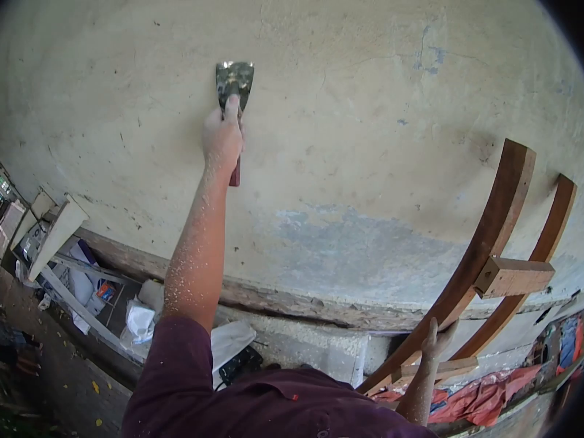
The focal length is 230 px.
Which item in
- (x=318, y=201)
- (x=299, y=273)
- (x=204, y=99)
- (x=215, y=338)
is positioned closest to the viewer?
(x=204, y=99)

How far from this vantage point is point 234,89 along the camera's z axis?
0.29 meters

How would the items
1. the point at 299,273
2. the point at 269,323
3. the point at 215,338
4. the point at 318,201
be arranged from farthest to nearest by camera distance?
the point at 269,323 → the point at 215,338 → the point at 299,273 → the point at 318,201

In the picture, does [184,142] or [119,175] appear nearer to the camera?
[184,142]

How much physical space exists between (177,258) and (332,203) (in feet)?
1.14

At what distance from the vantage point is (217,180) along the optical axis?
28.8 centimetres

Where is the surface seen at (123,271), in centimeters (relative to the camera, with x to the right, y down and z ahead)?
(-196.7, 62.9, 204.9)

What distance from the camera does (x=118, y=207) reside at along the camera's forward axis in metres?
0.73

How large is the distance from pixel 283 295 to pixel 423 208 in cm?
87.3

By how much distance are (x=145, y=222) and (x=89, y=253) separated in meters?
1.76

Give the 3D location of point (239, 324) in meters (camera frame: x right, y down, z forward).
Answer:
(-0.312, 0.651, 1.255)

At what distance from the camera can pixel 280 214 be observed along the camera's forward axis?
0.57 meters

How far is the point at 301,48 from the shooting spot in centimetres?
24.0

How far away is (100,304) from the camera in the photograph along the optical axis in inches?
68.94

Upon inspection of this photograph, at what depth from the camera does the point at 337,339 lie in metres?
1.27

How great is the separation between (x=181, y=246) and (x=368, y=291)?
86.1 cm

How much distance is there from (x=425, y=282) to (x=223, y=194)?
0.85 metres

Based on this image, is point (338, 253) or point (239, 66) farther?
point (338, 253)

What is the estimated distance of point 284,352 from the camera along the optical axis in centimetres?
125.1

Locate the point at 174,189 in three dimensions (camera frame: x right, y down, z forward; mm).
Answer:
(-325, -83, 561)

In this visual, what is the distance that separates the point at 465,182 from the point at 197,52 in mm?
538

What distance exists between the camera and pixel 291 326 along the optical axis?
1352 mm

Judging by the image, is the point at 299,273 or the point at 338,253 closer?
the point at 338,253
